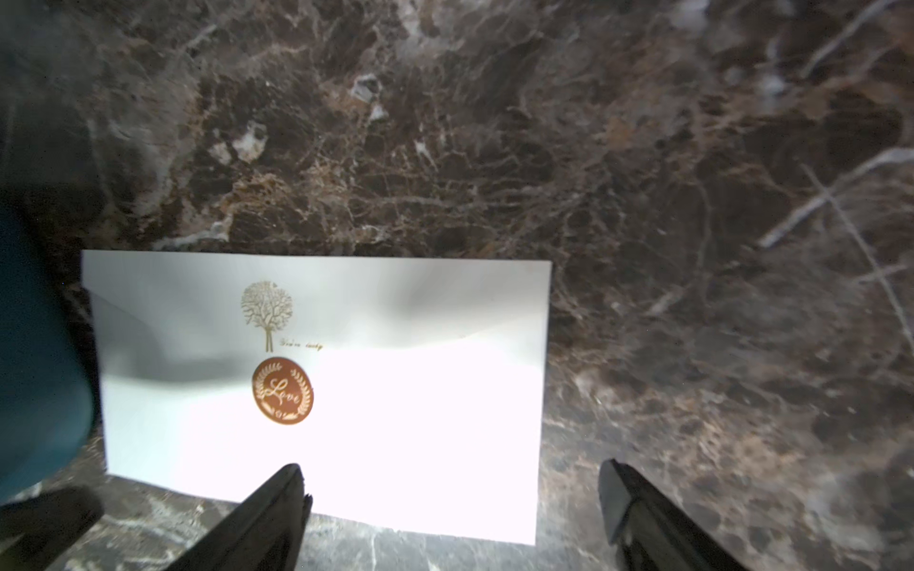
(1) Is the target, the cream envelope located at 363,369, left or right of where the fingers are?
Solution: left
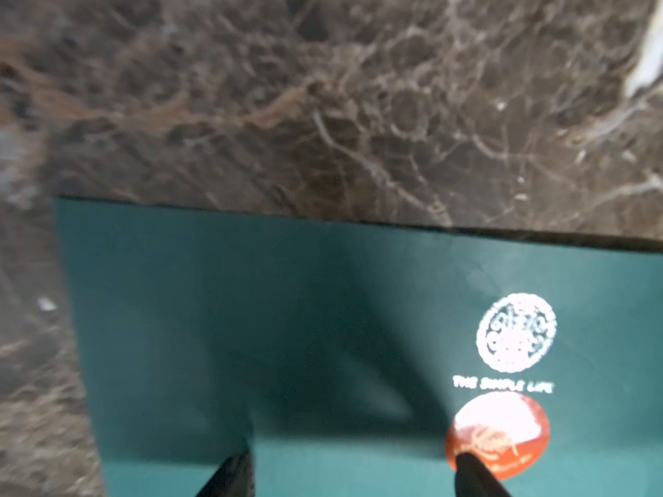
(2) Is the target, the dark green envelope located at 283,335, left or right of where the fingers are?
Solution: left
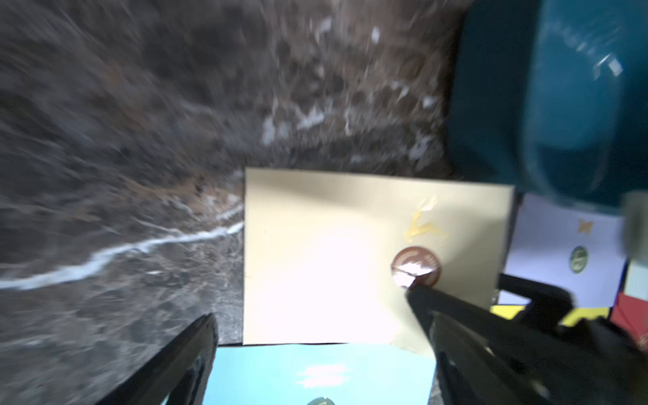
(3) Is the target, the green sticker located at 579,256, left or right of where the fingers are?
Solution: right
